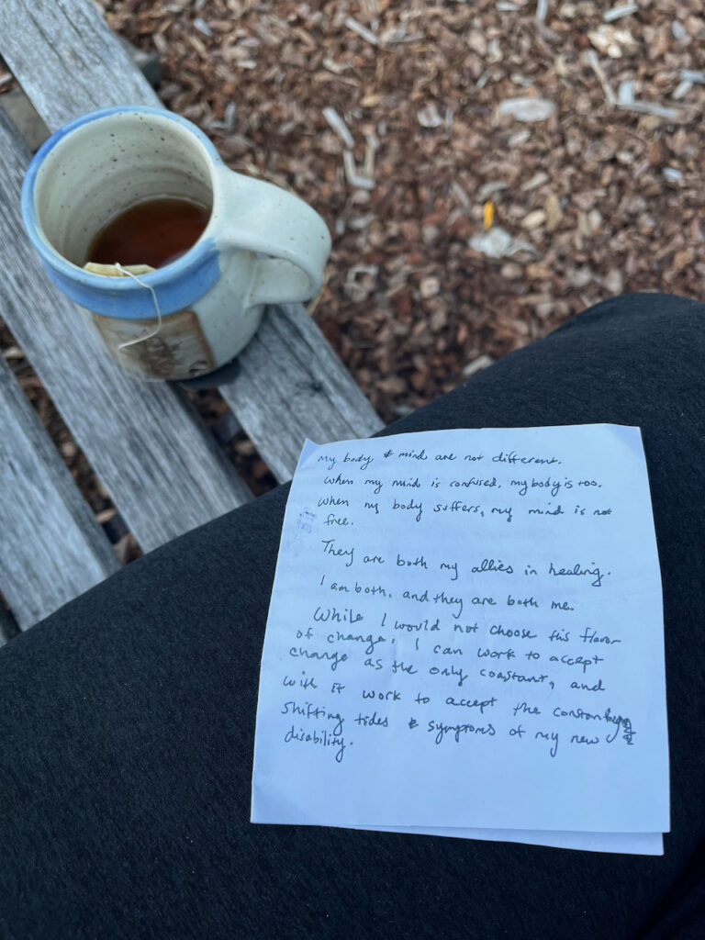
Query: How wide must the gripper open to fit around the hand-thrown mug @ (196, 280)?
Result: 0.138 m.
Query: Taking depth into account, what's the distance between the mug rim @ (79, 272) and the tea bag @ (117, 270)?
Result: 0.016 m.
Query: Determine whether the mug rim @ (79, 272) is wider than 0.06 m. Yes or no?
Result: Yes.
